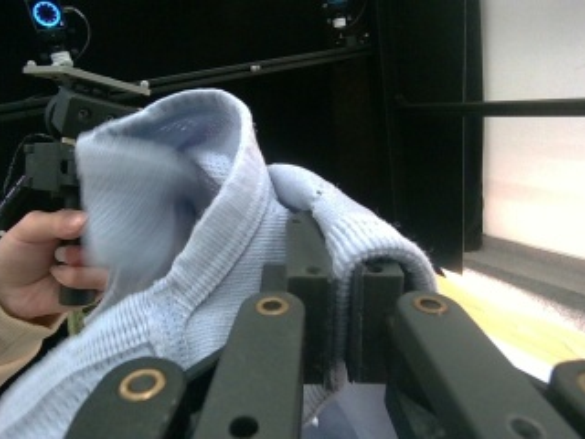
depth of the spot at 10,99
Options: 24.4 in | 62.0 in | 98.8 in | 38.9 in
38.9 in
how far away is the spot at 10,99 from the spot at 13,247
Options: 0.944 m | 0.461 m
0.944 m
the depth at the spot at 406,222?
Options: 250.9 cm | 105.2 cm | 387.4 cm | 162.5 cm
162.5 cm
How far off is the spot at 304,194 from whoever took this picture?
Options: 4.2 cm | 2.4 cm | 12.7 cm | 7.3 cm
12.7 cm
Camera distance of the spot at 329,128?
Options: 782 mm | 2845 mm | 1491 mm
1491 mm
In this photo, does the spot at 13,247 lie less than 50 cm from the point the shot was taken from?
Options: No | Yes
Yes
